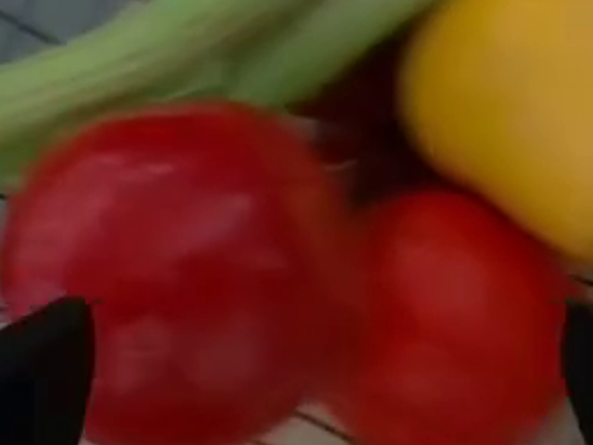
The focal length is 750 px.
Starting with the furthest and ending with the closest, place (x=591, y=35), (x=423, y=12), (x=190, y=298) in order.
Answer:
(x=423, y=12) > (x=591, y=35) > (x=190, y=298)

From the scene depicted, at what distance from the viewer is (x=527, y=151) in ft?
0.539

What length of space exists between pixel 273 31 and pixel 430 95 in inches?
1.64

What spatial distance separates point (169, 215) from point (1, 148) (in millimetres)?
53

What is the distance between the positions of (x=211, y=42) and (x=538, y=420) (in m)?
0.116

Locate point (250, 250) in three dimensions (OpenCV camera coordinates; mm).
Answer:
(-9, 5, 140)

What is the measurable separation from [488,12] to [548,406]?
9.3cm

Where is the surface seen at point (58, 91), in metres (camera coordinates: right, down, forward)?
(-0.053, -0.029, 0.165)

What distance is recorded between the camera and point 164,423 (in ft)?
0.458

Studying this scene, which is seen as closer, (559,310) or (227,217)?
(227,217)

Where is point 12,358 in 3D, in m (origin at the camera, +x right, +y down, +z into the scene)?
(-0.031, 0.015, 0.081)

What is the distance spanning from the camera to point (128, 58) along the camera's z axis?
0.552 feet

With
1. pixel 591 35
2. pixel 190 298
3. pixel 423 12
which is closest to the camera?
pixel 190 298

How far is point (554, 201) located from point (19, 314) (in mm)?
113

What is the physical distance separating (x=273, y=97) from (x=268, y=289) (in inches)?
2.49

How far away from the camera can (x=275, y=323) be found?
0.143 metres

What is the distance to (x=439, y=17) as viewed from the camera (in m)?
0.181

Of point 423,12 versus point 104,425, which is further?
point 423,12

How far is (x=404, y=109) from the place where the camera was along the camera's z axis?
199 mm

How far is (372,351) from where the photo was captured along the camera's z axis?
0.581 feet

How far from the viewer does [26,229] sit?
0.144 meters

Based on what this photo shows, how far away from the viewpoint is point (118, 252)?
5.39 inches

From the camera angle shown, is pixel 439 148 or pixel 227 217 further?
pixel 439 148
